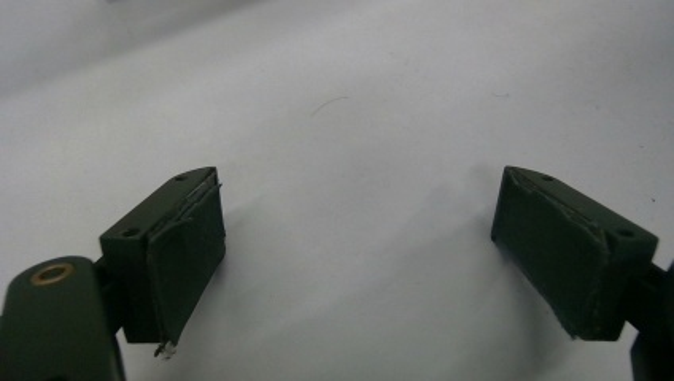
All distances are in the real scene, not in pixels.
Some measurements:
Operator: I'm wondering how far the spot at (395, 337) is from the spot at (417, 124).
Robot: about 0.071 meters
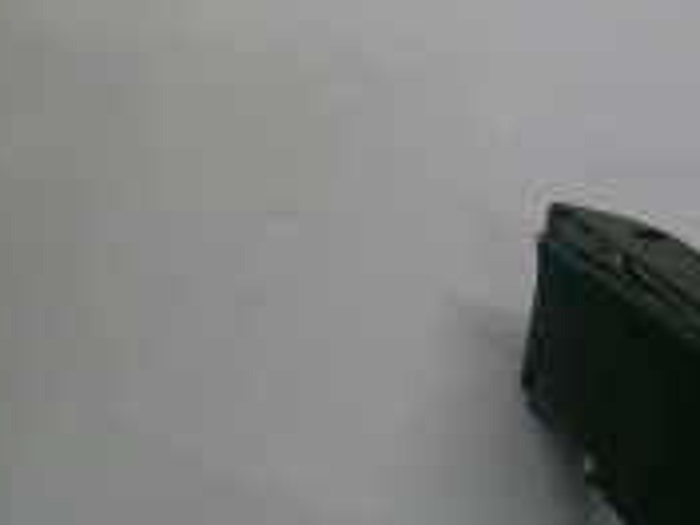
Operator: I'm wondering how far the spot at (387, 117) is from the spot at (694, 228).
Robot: about 0.044 meters
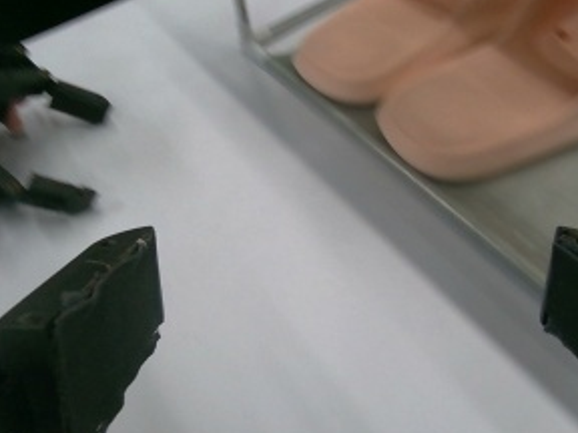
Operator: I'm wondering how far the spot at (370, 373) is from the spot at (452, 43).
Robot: about 0.244 meters
